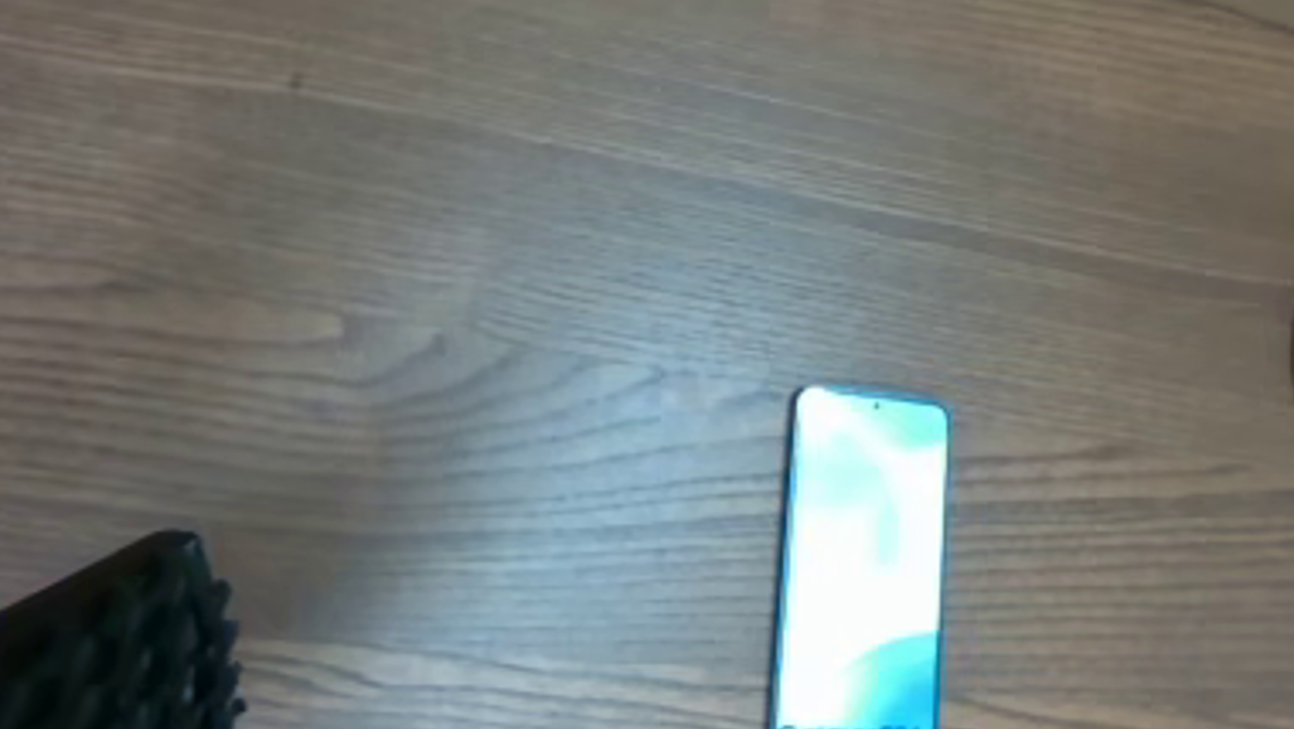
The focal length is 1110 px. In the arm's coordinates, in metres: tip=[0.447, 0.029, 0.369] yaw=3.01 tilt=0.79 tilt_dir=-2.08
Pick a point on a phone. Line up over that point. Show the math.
Phone: at (856, 683)
Where the gripper would land: (434, 521)
Gap right in the image ≈ 0.177 m
Gap up in the image ≈ -0.066 m
Image right, in the arm's axes = (cos(yaw), sin(yaw)) = (cos(3.01), sin(3.01)) = (-0.991, 0.131)
Image up, in the arm's axes = (-sin(yaw), cos(yaw)) = (-0.131, -0.991)
Move = gap right · image right + gap up · image up = 0.177 · (-0.991, 0.131) + (-0.066) · (-0.131, -0.991) = (-0.167, 0.089) m
Goal = tip + move = (0.447, 0.029) + (-0.167, 0.089) = (0.280, 0.118) m
Length of the move = √((-0.167)² + 0.089²) = 0.189 m
Lined up before the move (within 0.02 m)? 0.189 ≥ 0.02, so no
